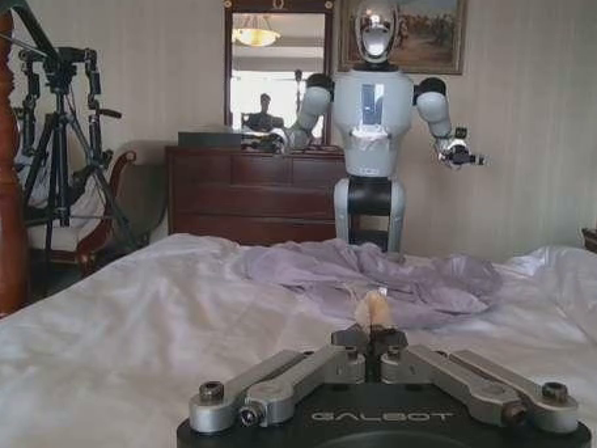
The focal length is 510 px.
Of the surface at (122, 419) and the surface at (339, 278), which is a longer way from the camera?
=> the surface at (339, 278)
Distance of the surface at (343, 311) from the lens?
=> 97.2 centimetres
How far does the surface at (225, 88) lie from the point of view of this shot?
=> 343.0 centimetres
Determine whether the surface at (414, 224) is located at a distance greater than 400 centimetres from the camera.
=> no
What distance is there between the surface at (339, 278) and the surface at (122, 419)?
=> 60.3 centimetres
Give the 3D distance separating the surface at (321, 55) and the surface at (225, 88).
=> 66.6 centimetres
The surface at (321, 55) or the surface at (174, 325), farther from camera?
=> the surface at (321, 55)
